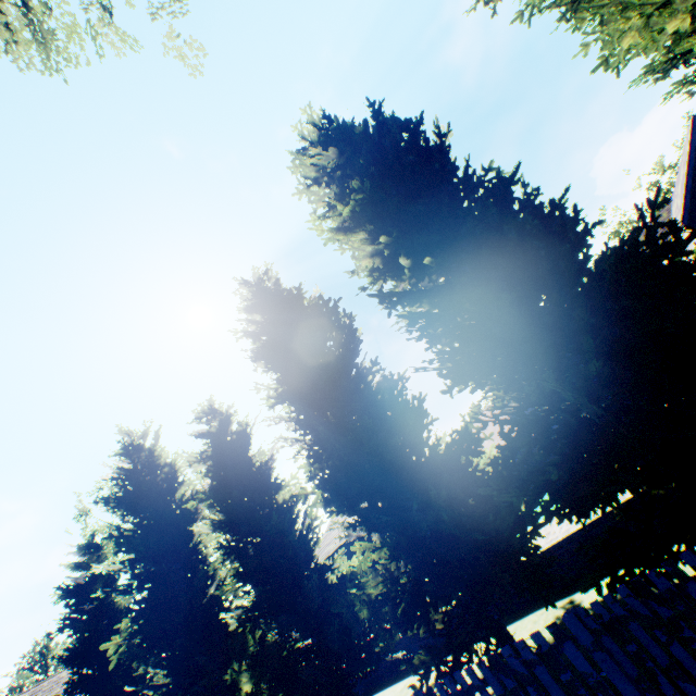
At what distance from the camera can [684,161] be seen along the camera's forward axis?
2392 centimetres

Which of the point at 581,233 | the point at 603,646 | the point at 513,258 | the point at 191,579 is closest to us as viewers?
the point at 603,646

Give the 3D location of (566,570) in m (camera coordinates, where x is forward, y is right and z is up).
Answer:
(8.44, 5.29, -5.39)

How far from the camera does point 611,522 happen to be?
789 centimetres

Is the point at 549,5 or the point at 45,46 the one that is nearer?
the point at 45,46

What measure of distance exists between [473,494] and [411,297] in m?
4.28

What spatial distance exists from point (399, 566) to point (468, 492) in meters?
2.54

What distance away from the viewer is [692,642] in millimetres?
3475

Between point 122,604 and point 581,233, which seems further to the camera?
point 122,604

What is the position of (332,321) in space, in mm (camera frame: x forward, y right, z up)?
(9836, -446, 753)

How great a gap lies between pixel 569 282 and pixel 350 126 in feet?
15.8

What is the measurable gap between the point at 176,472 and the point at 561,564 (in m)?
14.6

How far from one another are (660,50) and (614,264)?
5.43m

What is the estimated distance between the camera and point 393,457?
26.1ft

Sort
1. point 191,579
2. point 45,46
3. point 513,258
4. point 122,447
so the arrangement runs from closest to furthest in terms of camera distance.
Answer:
point 513,258
point 45,46
point 191,579
point 122,447

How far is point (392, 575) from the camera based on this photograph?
7461 mm

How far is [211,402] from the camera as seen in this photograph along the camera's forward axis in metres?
13.6

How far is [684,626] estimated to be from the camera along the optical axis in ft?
11.5

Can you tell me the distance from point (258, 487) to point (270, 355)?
15.5ft

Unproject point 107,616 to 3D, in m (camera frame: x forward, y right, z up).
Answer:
(16.06, -11.12, -12.37)

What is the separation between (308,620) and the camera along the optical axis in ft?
29.1

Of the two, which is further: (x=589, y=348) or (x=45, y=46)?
(x=45, y=46)

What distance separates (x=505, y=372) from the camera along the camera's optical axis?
18.9 ft
